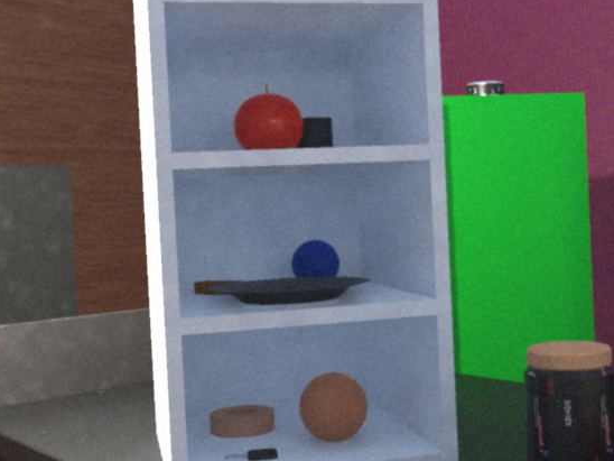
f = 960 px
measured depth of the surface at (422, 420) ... 92.3 cm
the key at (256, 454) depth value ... 89.0 cm
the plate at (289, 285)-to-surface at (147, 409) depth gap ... 21.7 cm
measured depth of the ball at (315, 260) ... 102.3 cm
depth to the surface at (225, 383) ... 109.4 cm
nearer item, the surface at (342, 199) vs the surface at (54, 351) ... the surface at (342, 199)
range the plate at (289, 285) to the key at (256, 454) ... 18.4 cm
